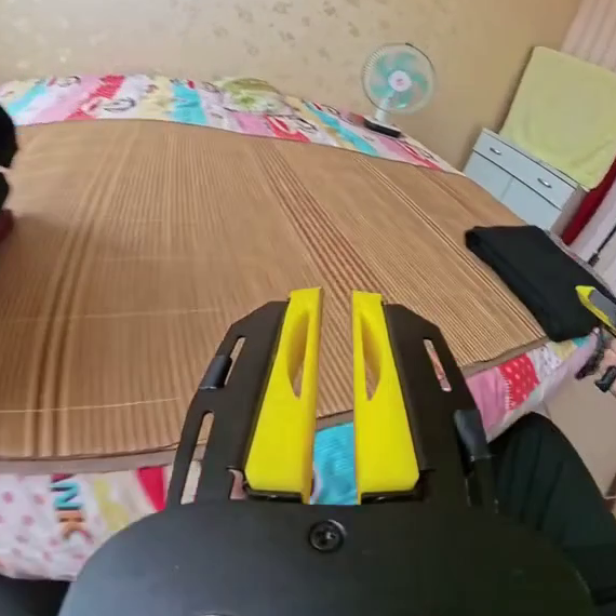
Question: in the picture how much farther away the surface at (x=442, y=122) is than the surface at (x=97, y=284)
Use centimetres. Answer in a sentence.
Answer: The surface at (x=442, y=122) sits 173.1 cm further back.

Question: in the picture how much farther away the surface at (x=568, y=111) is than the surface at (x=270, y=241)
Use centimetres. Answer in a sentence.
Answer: The surface at (x=568, y=111) sits 105.5 cm further back.

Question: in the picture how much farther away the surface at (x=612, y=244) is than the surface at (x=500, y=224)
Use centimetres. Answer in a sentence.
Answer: The surface at (x=612, y=244) sits 74.8 cm further back.

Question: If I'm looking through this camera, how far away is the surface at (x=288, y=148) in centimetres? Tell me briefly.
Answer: Around 90.4 cm.

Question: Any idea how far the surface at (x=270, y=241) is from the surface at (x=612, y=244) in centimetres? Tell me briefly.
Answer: Straight line: 291.6 cm.

